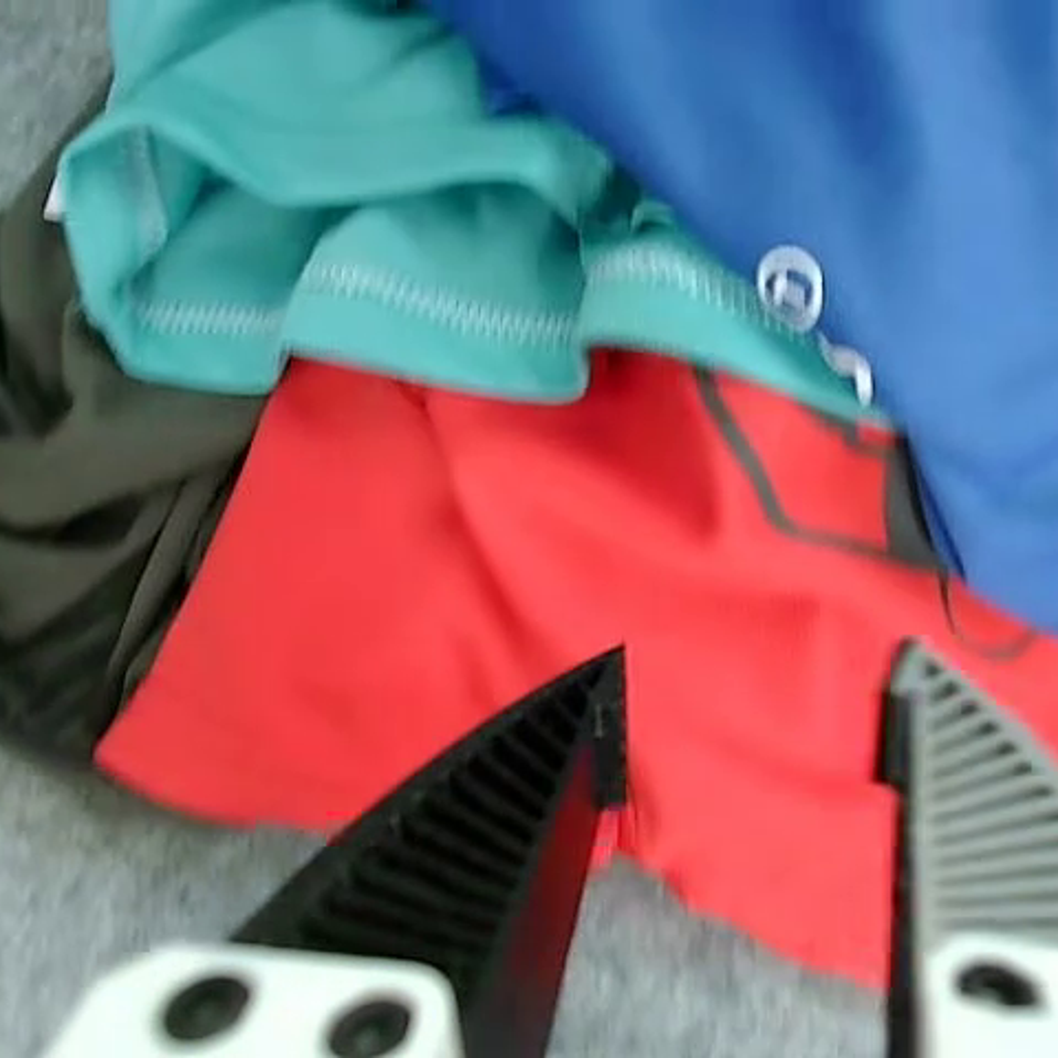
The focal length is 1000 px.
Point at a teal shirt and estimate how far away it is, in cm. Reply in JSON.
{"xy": [351, 221], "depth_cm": 20.8}
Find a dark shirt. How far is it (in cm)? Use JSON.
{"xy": [62, 508], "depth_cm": 23.3}
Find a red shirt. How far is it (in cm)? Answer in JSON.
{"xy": [638, 554], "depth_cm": 21.4}
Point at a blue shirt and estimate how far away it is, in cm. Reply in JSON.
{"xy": [1010, 245], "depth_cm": 19.1}
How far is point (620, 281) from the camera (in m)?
0.193
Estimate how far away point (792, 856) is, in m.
0.226
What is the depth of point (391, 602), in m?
0.221
